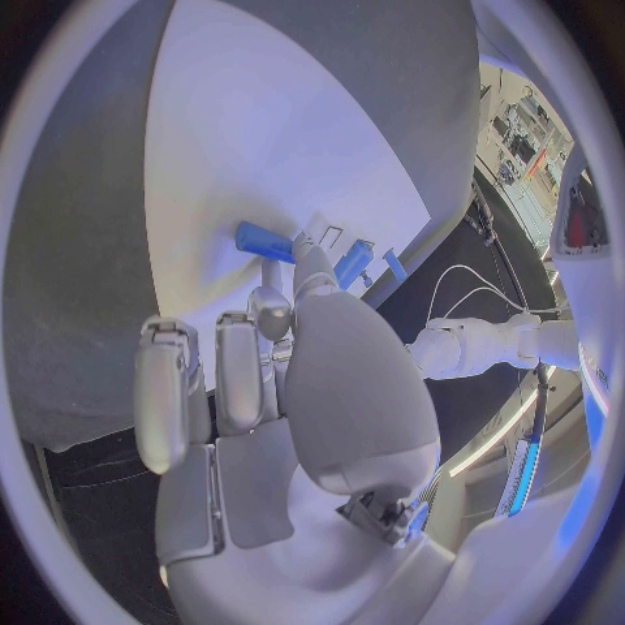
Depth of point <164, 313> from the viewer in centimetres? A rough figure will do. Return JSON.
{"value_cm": 11}
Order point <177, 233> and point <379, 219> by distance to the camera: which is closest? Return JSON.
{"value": "point <177, 233>"}
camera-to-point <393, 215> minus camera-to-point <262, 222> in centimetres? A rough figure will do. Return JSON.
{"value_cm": 8}
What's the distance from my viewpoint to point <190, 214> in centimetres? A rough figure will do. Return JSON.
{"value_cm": 7}
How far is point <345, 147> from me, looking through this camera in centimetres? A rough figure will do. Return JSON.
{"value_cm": 9}
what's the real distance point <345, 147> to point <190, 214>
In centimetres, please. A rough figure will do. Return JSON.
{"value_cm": 10}
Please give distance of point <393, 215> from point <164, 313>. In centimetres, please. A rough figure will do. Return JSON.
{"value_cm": 25}
